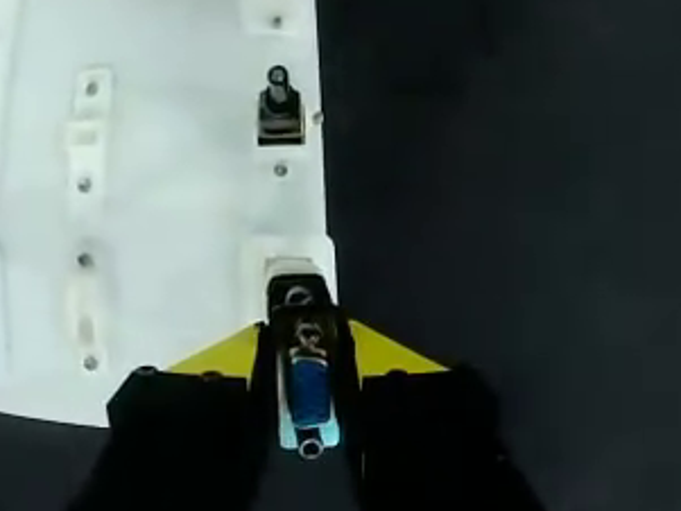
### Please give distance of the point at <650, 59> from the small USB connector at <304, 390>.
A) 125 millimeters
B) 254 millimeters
B

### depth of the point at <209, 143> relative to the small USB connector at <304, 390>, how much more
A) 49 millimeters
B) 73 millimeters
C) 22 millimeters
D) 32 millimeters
B

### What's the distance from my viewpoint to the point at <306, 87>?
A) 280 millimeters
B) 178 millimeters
B

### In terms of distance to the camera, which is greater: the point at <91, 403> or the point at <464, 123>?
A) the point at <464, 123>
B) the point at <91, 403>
A

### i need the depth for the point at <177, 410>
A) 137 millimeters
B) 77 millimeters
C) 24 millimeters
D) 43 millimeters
B

